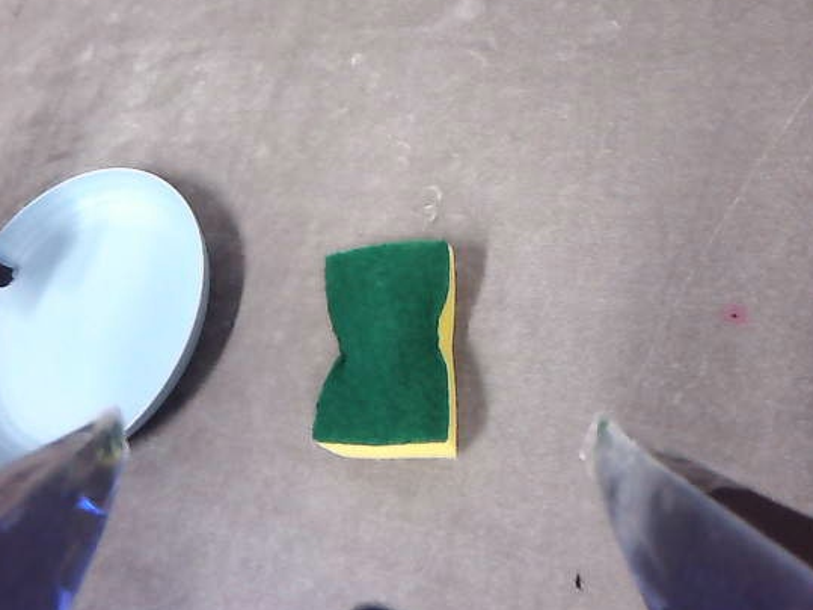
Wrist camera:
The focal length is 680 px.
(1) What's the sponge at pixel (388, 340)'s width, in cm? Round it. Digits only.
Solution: 6
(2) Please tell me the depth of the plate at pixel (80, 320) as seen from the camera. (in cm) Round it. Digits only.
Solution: 44
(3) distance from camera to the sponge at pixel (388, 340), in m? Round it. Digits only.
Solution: 0.32
